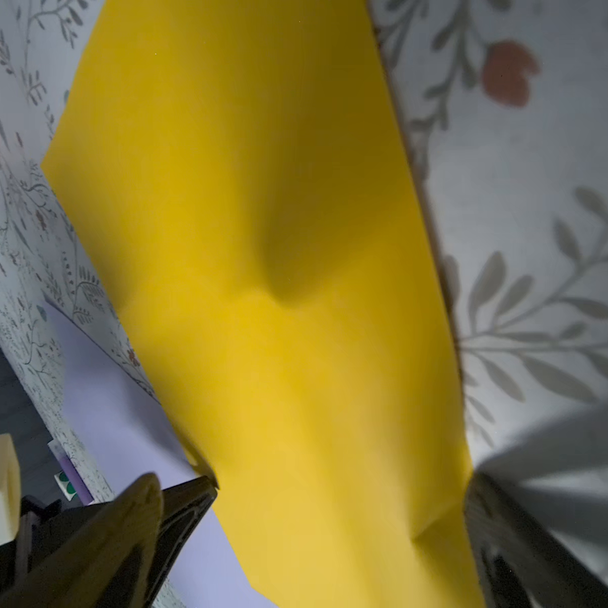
Prompt: The paper @ x=117, y=419 within 400 millimetres of the fingers' ends? Answer yes or no.
Response: Yes

Prompt: how much do i slide the jaws over and up or down so they're lined up on the yellow sheet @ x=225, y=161
Answer in mm. No need to be exact.
Response: Left 29 millimetres, up 76 millimetres

Prompt: What forward distance along the tool axis separates the fingertips from the yellow sheet (mm)? No need to be exact.
Response: ~47 millimetres

